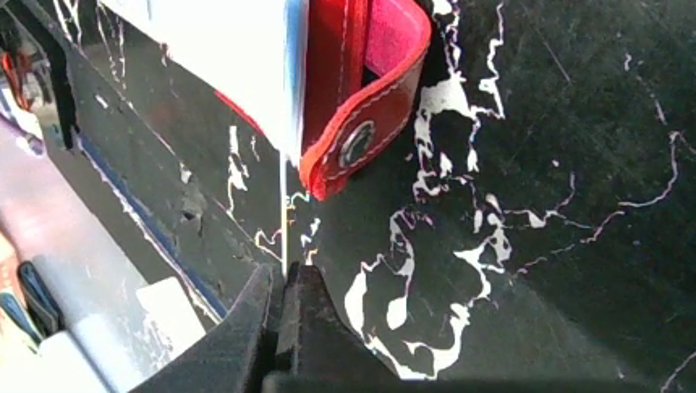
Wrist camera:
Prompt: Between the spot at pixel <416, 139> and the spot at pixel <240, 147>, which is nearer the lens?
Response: The spot at pixel <416, 139>.

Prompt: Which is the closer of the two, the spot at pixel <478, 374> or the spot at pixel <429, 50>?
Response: The spot at pixel <429, 50>.

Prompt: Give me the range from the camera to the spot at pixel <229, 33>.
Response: 0.191m.

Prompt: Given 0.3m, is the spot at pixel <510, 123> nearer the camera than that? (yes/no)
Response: Yes.

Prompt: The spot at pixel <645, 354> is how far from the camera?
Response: 0.135m.

